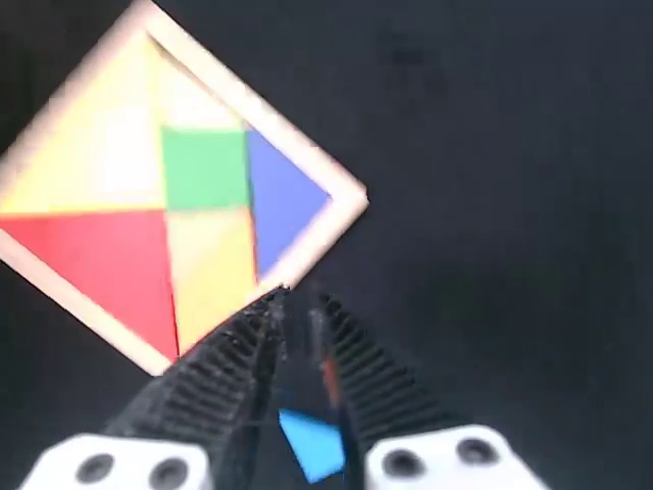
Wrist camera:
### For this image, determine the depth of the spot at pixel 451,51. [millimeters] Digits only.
202

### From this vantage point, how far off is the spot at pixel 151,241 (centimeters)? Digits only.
19.3

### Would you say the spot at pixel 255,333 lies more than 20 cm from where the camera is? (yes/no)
No.

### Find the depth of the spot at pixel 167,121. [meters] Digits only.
0.190

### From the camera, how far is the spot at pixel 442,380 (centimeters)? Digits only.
21.8

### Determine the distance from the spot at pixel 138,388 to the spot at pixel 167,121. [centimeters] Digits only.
11.6

